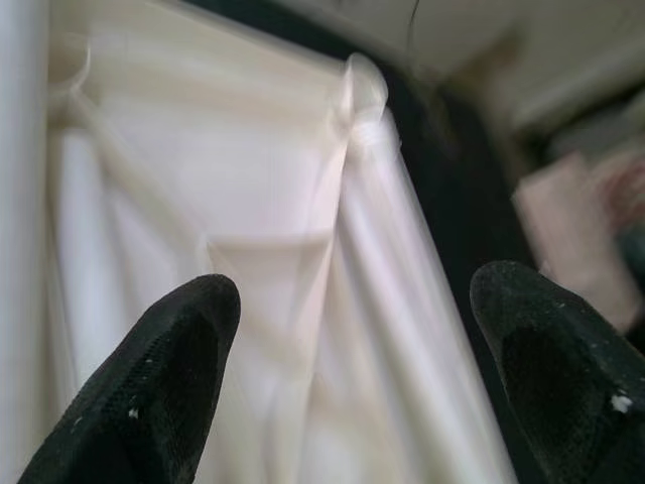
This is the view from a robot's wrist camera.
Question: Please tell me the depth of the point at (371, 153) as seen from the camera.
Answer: 35.3 centimeters, roughly.

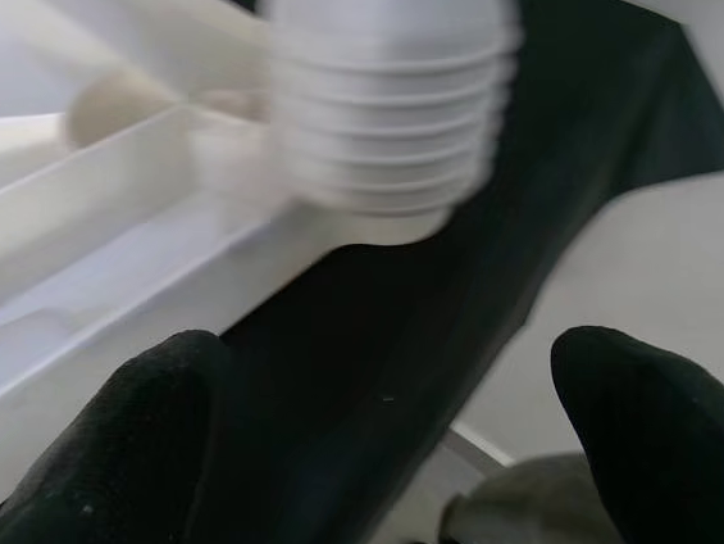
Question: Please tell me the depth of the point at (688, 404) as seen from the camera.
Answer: 6.9 centimeters, roughly.

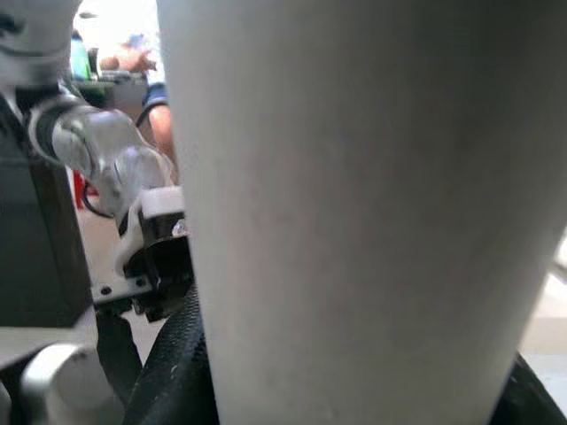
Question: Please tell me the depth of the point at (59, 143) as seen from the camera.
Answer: 29.1 centimeters, roughly.

